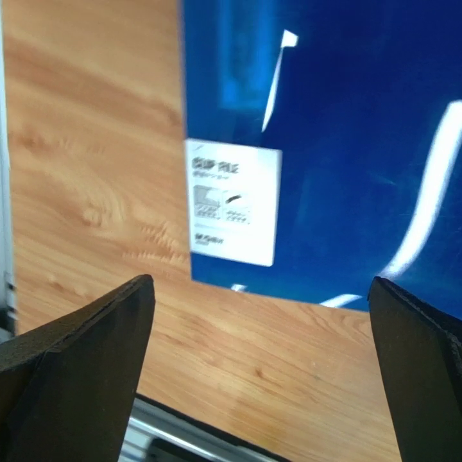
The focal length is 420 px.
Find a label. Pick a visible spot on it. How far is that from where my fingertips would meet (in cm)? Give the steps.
Where the fingertips would meet: pixel (261, 288), depth ≈ 14.9 cm
Label: pixel (233, 171), depth ≈ 22.7 cm
Ahead = object depth - fingertip depth = 22.7 - 14.9 = 7.8 cm
Right of the fingertips ≈ -1.6 cm
Down from the fingertips ≈ -5.4 cm
Total distance = sqrt(ahead^2 + right^2 + down^2) = sqrt(7.8^2 + (-1.6)^2 + (-5.4)^2) = 9.6 cm
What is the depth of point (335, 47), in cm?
19.5
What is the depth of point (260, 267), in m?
0.26
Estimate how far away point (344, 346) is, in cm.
28.6
